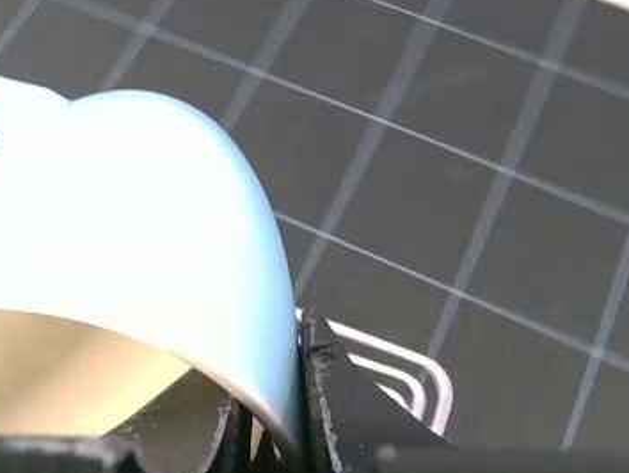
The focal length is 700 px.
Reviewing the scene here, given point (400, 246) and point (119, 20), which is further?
point (119, 20)

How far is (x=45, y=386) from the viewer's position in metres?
0.143

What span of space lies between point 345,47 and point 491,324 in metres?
0.255

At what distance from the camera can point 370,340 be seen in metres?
0.477

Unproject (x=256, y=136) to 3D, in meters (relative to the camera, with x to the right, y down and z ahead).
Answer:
(-0.046, -0.079, 0.546)

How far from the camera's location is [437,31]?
1.929 ft

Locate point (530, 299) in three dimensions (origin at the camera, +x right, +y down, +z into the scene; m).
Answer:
(0.154, 0.045, 0.502)

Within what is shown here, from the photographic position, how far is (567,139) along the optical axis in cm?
55.2

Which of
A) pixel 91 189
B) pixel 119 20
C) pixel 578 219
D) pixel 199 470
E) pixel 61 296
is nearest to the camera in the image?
pixel 199 470

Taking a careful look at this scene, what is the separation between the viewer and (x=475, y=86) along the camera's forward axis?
1.866 feet

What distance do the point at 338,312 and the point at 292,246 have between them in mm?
60

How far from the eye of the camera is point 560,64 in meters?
0.578

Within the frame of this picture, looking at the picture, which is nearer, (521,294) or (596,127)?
(521,294)

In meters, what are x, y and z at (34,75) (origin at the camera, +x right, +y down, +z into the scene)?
(-0.230, -0.132, 0.562)

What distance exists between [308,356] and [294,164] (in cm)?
42.7

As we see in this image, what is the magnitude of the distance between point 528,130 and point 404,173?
0.107 metres

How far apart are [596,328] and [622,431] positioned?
71mm

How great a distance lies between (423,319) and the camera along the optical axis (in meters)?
0.494

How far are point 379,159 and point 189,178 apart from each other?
1.388 feet

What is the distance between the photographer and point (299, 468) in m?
0.105

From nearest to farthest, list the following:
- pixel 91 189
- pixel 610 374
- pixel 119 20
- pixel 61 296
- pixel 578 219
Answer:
pixel 61 296, pixel 91 189, pixel 610 374, pixel 578 219, pixel 119 20

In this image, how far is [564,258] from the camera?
515mm

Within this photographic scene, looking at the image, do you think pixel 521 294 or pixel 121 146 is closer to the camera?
pixel 121 146
